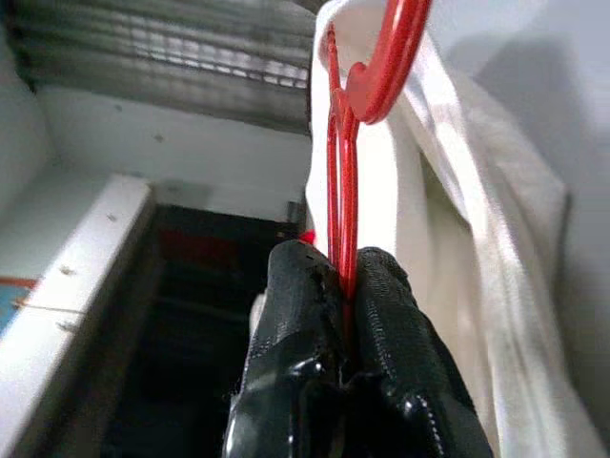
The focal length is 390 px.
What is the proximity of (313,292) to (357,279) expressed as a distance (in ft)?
0.05

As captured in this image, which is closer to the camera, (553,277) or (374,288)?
(374,288)

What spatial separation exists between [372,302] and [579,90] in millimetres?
153

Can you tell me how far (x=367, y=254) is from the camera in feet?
0.28

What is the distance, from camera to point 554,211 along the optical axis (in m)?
0.15

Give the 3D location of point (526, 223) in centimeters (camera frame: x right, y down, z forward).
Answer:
(8.8, -0.2, 15.4)

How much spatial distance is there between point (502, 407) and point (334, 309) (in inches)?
3.97

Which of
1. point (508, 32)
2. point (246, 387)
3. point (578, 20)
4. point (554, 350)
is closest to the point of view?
point (246, 387)

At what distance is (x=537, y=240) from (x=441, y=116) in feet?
0.21

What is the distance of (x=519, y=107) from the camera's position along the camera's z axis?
0.19 m

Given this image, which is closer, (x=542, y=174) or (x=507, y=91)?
(x=542, y=174)

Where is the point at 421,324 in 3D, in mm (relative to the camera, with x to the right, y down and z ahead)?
(20, 17, 66)

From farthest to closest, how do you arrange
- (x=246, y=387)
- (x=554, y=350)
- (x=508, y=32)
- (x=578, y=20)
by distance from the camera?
1. (x=508, y=32)
2. (x=578, y=20)
3. (x=554, y=350)
4. (x=246, y=387)

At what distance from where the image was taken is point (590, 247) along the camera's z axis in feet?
0.46

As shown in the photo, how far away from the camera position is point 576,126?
157 millimetres

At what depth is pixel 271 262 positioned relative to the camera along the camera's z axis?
80mm

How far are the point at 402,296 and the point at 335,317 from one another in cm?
1.6

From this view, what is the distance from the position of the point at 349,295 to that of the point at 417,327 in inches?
0.64

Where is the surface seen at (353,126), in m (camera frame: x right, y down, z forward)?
(0.011, -0.023, 0.088)

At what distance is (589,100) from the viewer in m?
0.15

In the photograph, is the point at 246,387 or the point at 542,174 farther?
the point at 542,174

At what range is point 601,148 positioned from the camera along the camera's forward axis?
0.14 metres

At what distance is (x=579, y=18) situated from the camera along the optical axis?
0.547ft
